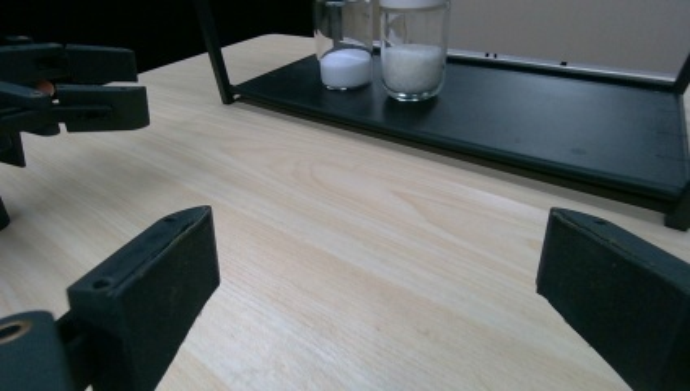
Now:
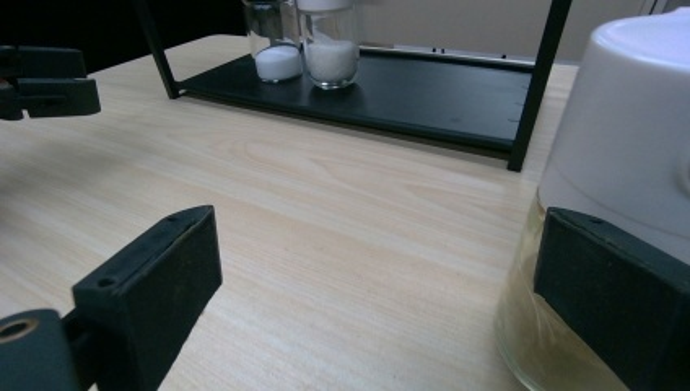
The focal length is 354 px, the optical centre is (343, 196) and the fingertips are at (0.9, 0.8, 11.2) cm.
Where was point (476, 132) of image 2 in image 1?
[612, 171]
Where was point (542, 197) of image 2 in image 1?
out of view
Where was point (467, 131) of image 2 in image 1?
[600, 168]
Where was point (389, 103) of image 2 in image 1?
[486, 123]
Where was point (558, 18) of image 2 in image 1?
out of view
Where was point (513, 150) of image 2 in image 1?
[681, 202]
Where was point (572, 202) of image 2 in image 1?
out of view
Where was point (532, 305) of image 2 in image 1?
out of view
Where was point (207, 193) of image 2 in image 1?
[268, 230]
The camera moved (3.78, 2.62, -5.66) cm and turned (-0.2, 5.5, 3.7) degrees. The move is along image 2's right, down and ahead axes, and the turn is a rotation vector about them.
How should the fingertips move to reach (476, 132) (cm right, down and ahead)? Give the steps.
In image 1: (612, 171)
Lens distortion: small
With the camera's turn undone = (612, 171) rotated by (0.2, -5.5, -3.7) degrees = (560, 156)
Parallax in x = 560 - 476 = 84 px
Pixels from centre = 560 - 343 = 217 px
Depth = (focal length * move right - pixels from centre * move ahead) / parallax = (354 * 3.78 - 217 * (-5.66)) / 84 = (1338.12 - (-1228.22)) / 84 = 2566.34 / 84 = 30.6 cm
Right of the camera = (x - centre x) * depth / focal length = (476 - 343) * 30.6 / 354 = 11.5 cm
Down from the camera = (y - centre y) * depth / focal length = (132 - 196) * 30.6 / 354 = -5.5 cm
Offset = (right, down, depth) - fingertips = (11.5, -5.5, 30.6) - (0.9, 0.8, 11.2) = (10.6, -6.3, 19.4) cm
Would closing now pinch that exact spot? no
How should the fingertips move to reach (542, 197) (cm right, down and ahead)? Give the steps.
In image 1: out of view, so can't triangulate
Depth ~ 9.9 cm
Right of the camera = (x - centre x) * depth / focal length = (542 - 343) * 9.9 / 354 = 5.6 cm
Down from the camera = (y - centre y) * depth / focal length = (197 - 196) * 9.9 / 354 = 0.0 cm
Offset = (right, down, depth) - fingertips = (5.6, 0.0, 9.9) - (0.9, 0.8, 11.2) = (4.7, -0.8, -1.3) cm
Would closing now pinch that exact spot? maybe
